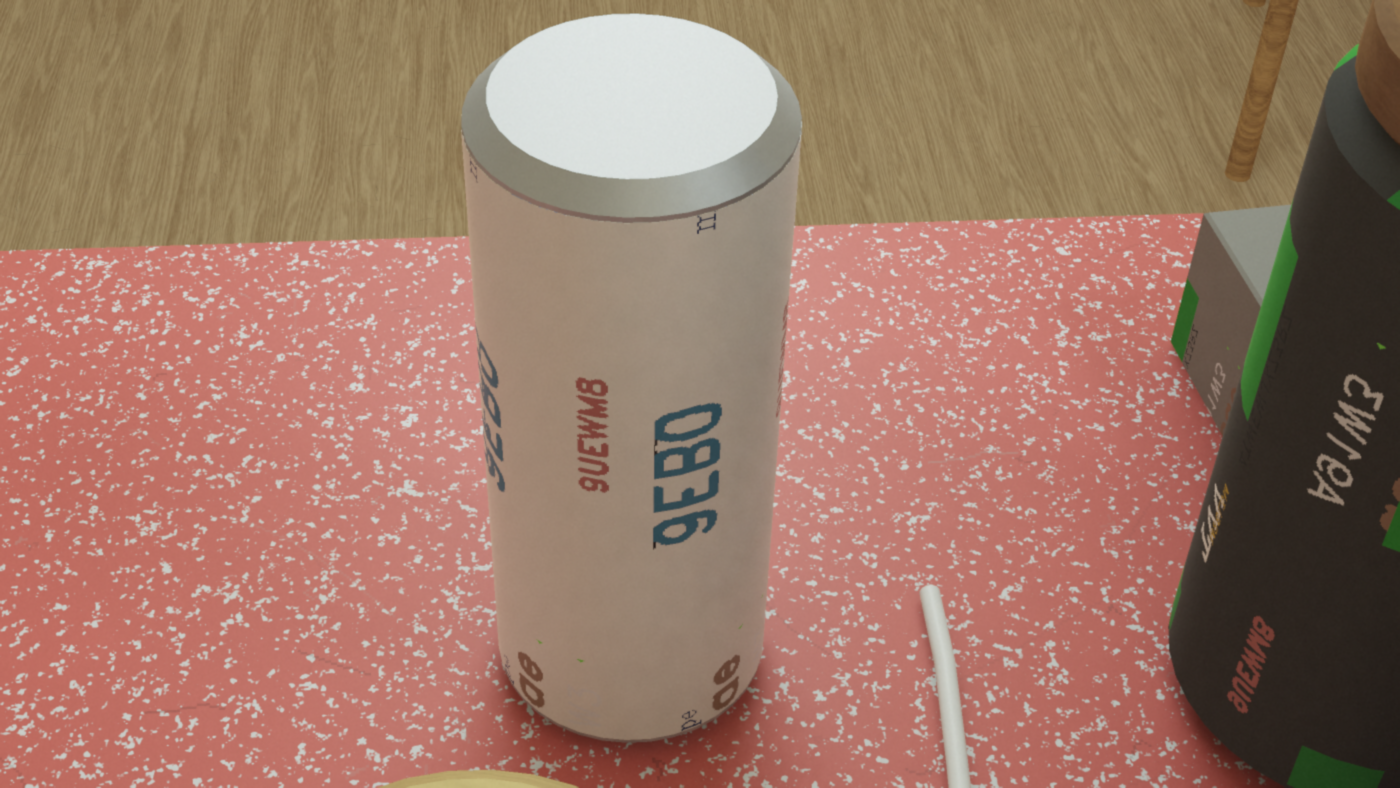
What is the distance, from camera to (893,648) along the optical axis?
386 mm

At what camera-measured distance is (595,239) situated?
28.0 cm

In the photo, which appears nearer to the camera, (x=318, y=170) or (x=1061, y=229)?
(x=1061, y=229)

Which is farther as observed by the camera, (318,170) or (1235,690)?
(318,170)

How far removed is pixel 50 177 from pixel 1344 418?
6.353 feet

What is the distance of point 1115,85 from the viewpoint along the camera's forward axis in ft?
7.322

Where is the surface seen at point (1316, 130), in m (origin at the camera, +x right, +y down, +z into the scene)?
(0.098, -0.042, 0.301)

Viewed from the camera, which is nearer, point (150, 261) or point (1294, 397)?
point (1294, 397)

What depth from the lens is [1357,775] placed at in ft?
1.136

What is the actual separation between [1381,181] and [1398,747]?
0.113 meters

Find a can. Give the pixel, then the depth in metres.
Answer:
(631, 362), 0.296 metres

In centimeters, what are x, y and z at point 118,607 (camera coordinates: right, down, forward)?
(-11.9, 4.4, 38.9)

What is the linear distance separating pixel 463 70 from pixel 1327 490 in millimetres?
1984

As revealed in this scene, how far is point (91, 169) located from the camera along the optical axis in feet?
6.762

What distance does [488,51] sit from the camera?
225.1 centimetres

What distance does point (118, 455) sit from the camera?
42.1 centimetres

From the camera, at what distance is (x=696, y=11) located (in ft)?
7.637

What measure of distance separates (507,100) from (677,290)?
39mm
